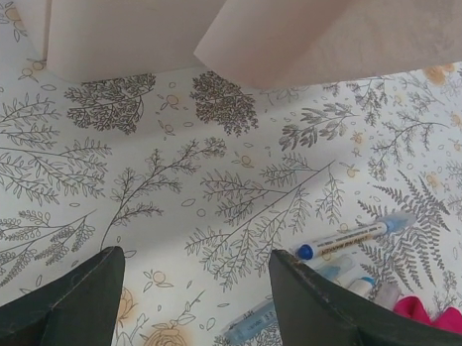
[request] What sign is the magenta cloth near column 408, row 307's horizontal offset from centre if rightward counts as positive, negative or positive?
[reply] positive
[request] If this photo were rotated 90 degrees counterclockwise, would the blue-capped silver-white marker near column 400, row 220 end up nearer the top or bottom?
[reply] top
